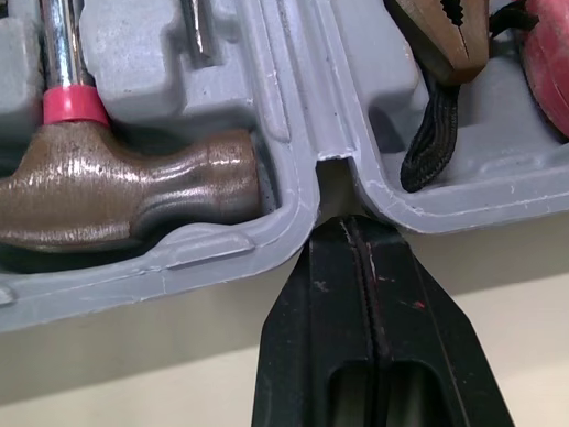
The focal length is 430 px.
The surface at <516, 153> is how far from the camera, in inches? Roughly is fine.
The surface at <516, 153> sits about 4 in away.

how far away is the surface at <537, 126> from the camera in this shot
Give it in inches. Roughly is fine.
Roughly 4 in from the viewpoint.

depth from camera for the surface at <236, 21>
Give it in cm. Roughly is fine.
It's about 10 cm away.

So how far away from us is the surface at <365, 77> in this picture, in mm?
Looks like 96 mm.

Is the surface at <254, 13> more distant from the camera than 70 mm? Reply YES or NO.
YES

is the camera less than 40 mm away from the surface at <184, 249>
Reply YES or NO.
NO

